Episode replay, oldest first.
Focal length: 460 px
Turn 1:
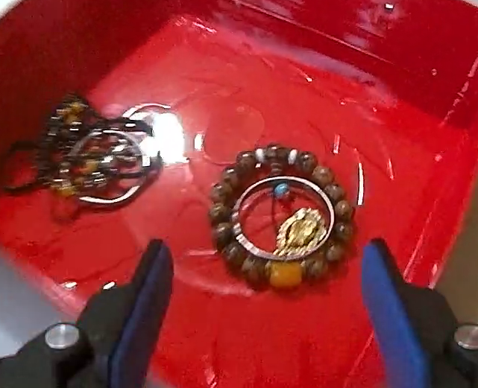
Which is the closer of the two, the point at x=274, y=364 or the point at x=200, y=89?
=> point at x=274, y=364
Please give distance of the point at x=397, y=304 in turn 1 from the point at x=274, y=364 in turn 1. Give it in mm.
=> 124
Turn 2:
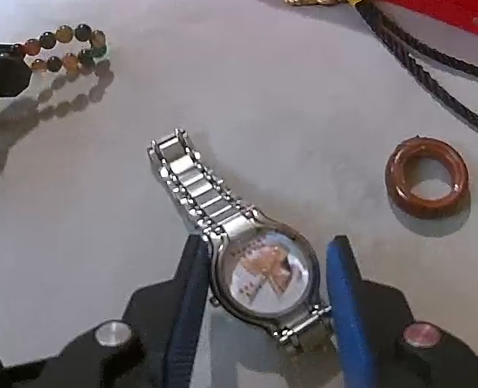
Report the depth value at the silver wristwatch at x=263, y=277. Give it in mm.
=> 124
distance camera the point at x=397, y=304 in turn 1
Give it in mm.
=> 86
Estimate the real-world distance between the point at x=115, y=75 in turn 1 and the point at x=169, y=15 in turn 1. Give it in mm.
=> 64
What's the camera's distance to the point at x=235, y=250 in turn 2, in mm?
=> 130
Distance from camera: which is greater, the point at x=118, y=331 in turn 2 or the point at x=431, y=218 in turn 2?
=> point at x=431, y=218 in turn 2
